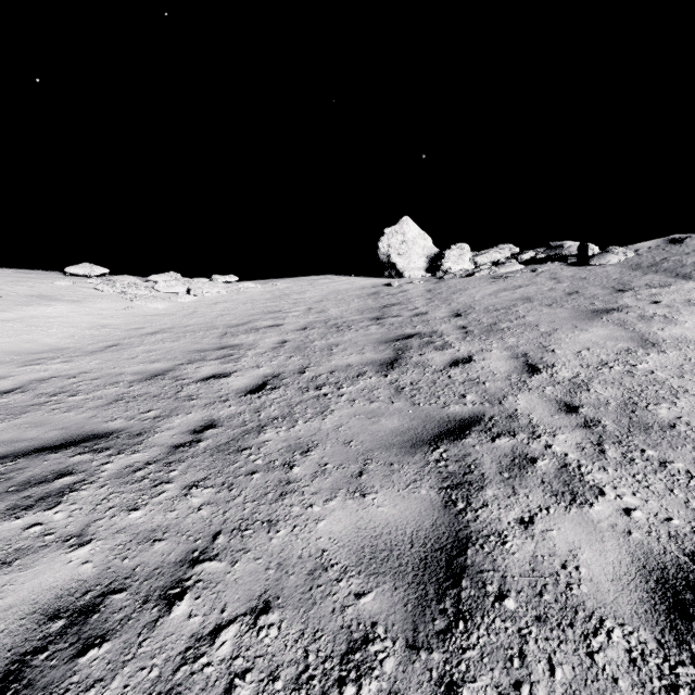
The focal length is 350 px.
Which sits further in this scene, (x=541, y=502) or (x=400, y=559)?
(x=541, y=502)

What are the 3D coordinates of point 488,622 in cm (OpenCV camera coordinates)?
(67, 131, 165)

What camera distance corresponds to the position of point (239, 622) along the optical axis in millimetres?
1727

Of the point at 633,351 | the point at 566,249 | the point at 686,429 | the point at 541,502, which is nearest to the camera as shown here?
the point at 541,502

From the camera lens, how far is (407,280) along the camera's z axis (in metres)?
16.0

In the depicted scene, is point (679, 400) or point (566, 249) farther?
point (566, 249)

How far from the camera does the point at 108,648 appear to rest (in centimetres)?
165

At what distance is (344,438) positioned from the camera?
3.56 m

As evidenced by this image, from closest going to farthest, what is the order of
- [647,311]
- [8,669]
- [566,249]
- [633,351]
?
[8,669] < [633,351] < [647,311] < [566,249]

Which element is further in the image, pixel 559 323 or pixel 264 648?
pixel 559 323

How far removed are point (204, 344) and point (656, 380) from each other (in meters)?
8.13

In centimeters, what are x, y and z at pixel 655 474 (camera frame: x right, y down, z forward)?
(234, 96, 264)

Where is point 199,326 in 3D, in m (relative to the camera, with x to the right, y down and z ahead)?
(-4.37, -0.62, 10.25)

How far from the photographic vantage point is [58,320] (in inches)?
405

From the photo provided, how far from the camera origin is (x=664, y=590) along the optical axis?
1752 mm

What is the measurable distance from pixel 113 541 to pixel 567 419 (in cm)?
407

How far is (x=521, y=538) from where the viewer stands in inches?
83.7

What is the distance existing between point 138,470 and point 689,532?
13.5ft

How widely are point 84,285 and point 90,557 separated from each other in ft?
52.4

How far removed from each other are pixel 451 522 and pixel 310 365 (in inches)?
169

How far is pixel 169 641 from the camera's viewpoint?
1.66 metres

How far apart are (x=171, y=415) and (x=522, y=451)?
13.3ft

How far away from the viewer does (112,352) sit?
7742 mm
